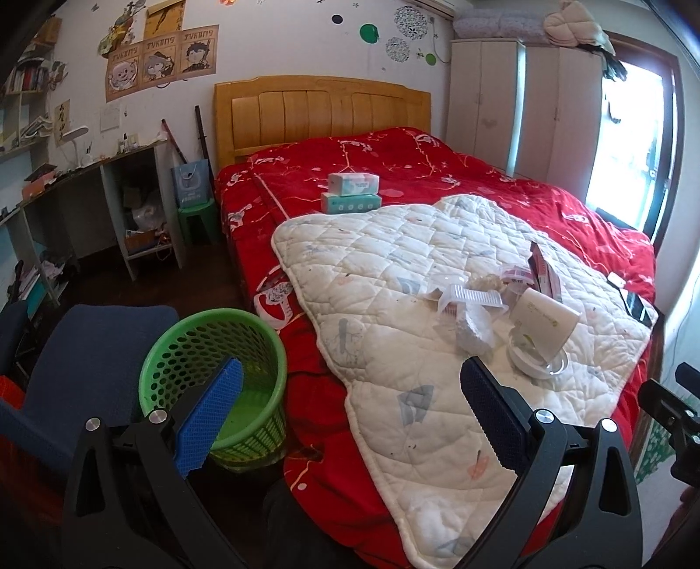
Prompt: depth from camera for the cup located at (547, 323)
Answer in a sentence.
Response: It's about 10.0 inches away.

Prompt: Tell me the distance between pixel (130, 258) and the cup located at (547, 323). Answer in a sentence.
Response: My estimate is 71.9 inches.

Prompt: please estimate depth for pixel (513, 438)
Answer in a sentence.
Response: It's about 2.4 inches away.

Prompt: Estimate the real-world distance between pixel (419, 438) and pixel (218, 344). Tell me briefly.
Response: Estimated: 16.9 inches.

